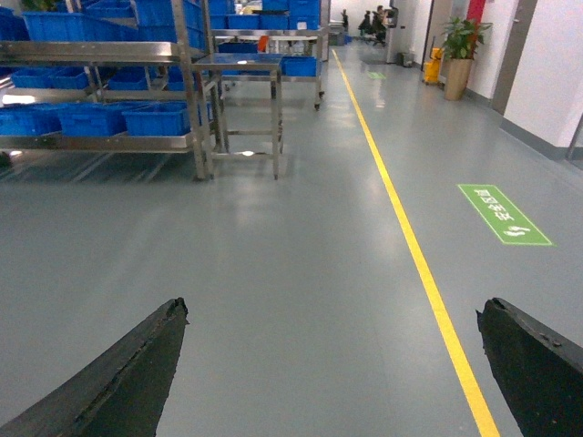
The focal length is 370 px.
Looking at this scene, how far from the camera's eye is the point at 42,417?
0.198 ft

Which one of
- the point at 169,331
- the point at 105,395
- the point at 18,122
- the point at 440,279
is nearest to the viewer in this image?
the point at 105,395

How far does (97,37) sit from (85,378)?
8.905 feet

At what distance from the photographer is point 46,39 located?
2.10m

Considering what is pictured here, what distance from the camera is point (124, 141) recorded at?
92.44 inches

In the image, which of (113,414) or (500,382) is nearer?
(113,414)

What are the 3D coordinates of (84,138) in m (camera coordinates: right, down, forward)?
(-1.378, -0.560, 2.339)

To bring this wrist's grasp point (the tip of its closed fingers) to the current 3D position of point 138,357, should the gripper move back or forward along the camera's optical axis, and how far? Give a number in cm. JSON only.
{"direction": "back", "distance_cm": 2.7}

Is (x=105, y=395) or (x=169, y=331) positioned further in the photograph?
(x=169, y=331)

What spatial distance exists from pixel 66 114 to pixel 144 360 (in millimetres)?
2782

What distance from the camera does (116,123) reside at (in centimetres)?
245.7

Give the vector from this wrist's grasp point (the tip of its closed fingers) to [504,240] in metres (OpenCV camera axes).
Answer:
(1.104, 0.058, 1.881)

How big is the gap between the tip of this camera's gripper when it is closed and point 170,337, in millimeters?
42

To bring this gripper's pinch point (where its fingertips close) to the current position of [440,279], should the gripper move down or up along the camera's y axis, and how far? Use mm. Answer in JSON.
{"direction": "down", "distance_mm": 227}

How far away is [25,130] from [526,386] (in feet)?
9.68

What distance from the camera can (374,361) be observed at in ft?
4.24

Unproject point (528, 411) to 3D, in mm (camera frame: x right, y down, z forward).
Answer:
(52, 42, 83)

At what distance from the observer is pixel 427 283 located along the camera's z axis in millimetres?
1664

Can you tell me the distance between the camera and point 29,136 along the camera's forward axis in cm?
234.0

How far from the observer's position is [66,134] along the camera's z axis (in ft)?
7.76

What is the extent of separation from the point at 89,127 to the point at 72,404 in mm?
2734

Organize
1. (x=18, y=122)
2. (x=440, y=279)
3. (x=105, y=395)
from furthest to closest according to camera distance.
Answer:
(x=18, y=122) → (x=440, y=279) → (x=105, y=395)

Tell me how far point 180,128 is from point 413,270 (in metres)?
1.68

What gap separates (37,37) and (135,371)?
2740 mm

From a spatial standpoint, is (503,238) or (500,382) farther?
(503,238)

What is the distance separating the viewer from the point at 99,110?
263.7cm

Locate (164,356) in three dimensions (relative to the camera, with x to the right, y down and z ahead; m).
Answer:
(-0.031, 0.031, 0.085)
